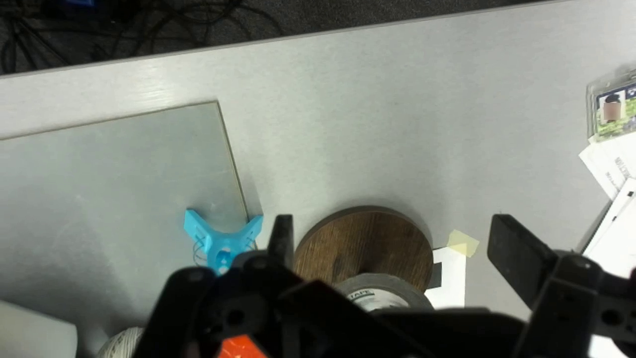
The distance between the lens and the grey tape at x=392, y=283 is 27.3 centimetres.
From the lens, the point at x=22, y=256 is about 36.8 centimetres away.
In camera coordinates, the point at x=517, y=270 has a depth of 13.7 centimetres.
The point at x=50, y=144 lies at roughly 32.7 centimetres from the camera.
In this image, the depth of the point at x=185, y=174 is roughly 35.7 centimetres.
The camera is separated from the point at x=252, y=150 by 36.0 centimetres.
The range from the camera to the point at x=75, y=247 is 37.2 centimetres.
The grey tape at x=392, y=283 lies at a distance from the point at x=50, y=144 of about 31.9 centimetres.
